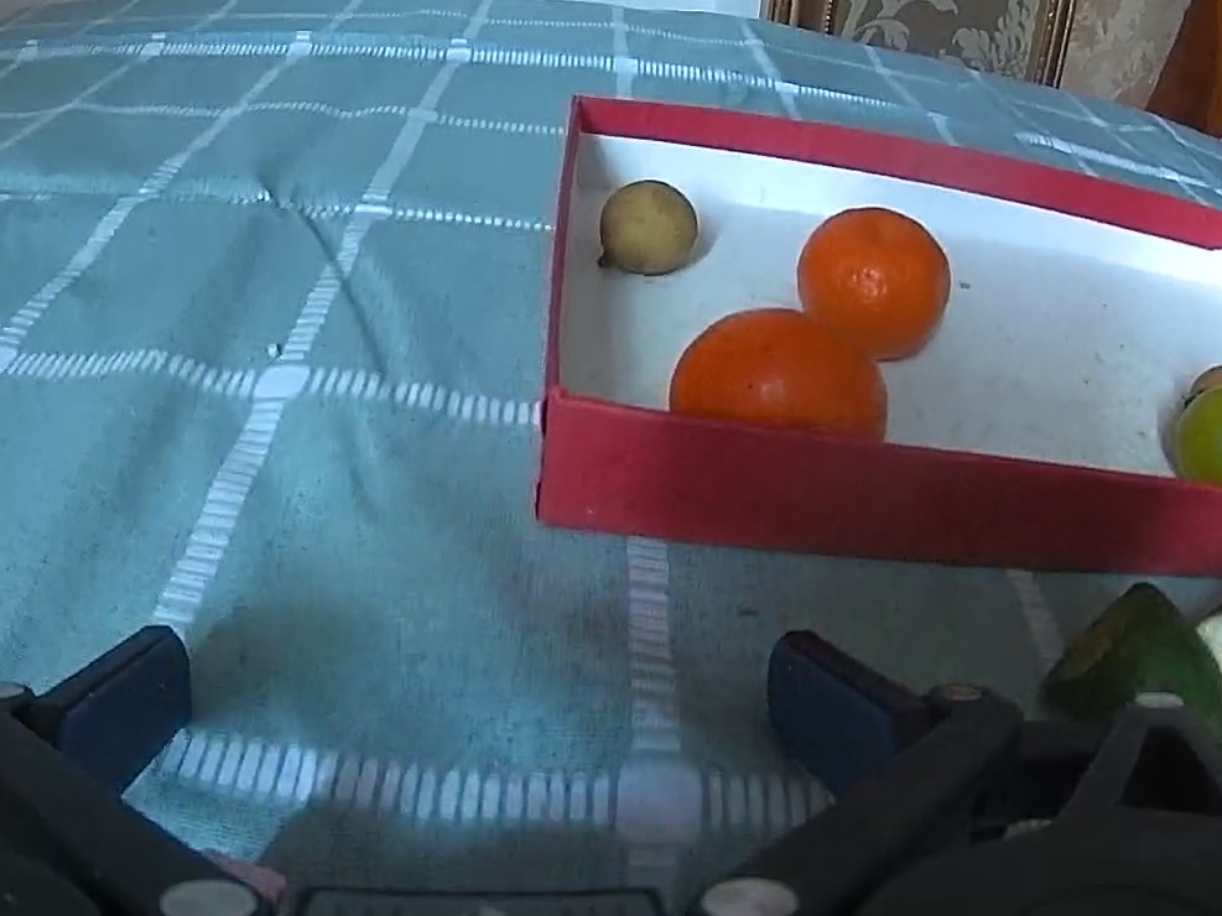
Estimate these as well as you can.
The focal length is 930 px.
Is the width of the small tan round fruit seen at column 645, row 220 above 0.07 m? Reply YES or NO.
NO
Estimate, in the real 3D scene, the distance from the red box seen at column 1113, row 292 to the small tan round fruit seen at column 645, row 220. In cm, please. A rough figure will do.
Best guess: 20 cm.
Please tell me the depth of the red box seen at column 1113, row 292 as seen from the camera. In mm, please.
About 295 mm from the camera.
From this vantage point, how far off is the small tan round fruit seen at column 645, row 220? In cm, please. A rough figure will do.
Maybe 26 cm.
